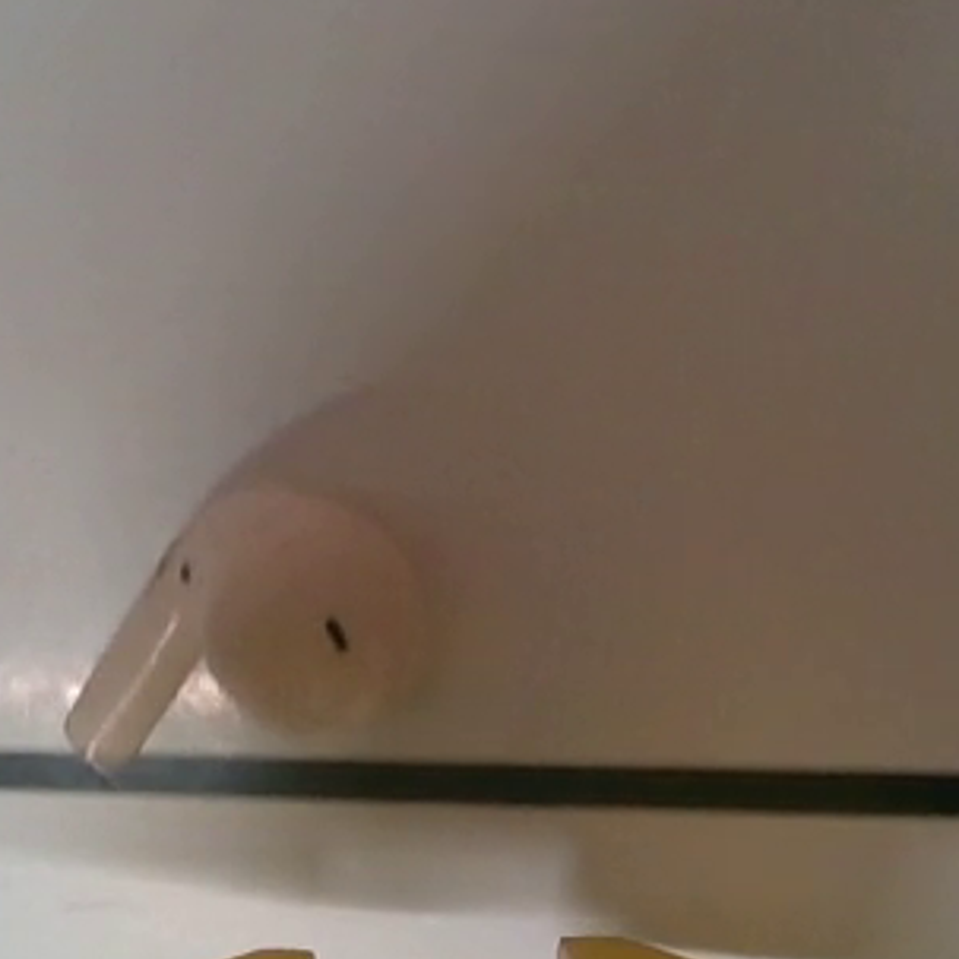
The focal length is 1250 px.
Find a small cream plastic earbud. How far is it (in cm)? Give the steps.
Location: (286, 593)
Edges: (215, 498), (254, 716)
Apparent span = sqrt((254 - 215)^2 + (716 - 498)^2) = 221 px
Physical span ≈ 1.6 cm
Distance = focal length * physical span / apparent span = 1250 * 1.6 / 221 = 9.0 cm
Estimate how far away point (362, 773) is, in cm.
9.9
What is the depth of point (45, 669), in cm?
10.0
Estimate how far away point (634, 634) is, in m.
0.090
